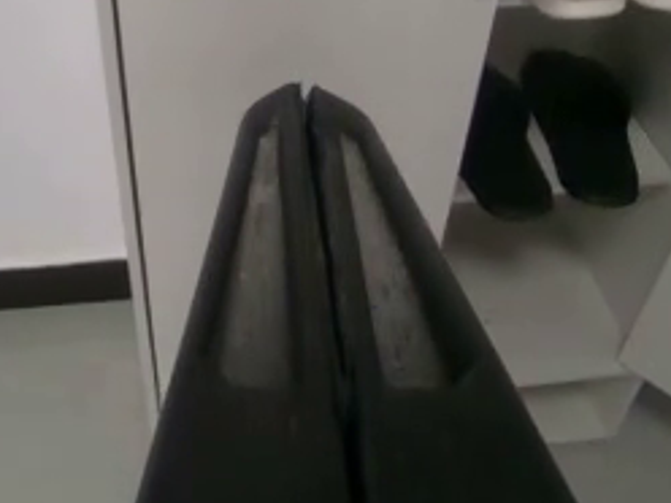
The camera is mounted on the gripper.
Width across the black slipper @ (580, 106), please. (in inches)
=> 3.3
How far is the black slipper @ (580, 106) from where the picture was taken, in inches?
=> 32.2
